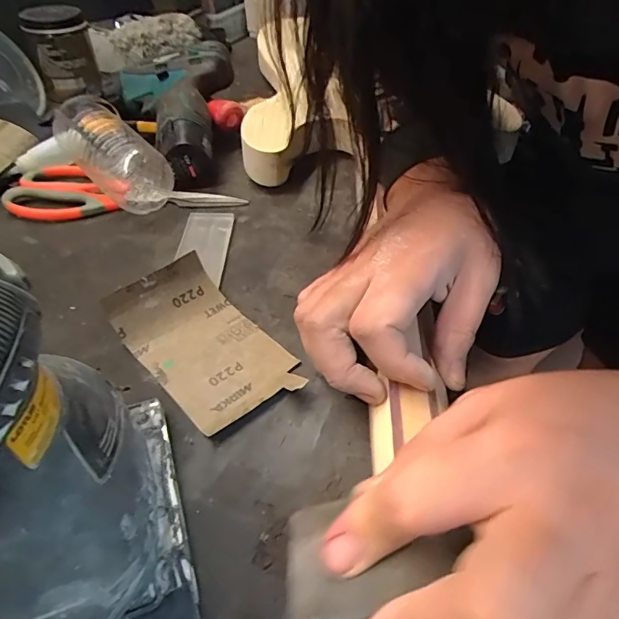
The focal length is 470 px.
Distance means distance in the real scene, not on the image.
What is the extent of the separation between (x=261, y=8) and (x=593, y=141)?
68.8cm

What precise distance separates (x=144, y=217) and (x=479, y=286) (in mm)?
280

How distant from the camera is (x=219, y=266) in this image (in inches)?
14.08

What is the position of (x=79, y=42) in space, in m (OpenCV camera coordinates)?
(-0.272, -0.315, 0.576)

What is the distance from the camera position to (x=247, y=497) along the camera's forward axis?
23.1 centimetres

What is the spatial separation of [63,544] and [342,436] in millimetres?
144

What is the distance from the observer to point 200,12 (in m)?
0.703

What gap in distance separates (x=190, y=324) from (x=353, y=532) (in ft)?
0.623

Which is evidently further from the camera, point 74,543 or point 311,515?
point 311,515

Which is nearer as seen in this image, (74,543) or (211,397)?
(74,543)

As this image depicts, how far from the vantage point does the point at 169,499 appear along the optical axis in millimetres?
218

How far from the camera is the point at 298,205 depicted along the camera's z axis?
0.428 metres

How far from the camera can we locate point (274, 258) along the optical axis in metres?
0.371

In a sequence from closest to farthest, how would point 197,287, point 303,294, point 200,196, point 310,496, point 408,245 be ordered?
point 310,496 → point 408,245 → point 303,294 → point 197,287 → point 200,196

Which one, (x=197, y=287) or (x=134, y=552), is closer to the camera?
(x=134, y=552)

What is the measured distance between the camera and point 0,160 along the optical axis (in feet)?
1.419

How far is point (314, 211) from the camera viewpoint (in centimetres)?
41.6

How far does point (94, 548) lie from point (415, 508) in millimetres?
108

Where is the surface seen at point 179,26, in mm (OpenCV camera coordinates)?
(-148, -325, 555)

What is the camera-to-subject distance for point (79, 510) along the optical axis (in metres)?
0.156

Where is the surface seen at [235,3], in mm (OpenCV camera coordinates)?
(-117, -485, 766)

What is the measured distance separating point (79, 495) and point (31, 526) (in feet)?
0.052

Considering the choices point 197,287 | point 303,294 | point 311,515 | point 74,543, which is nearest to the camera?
point 74,543
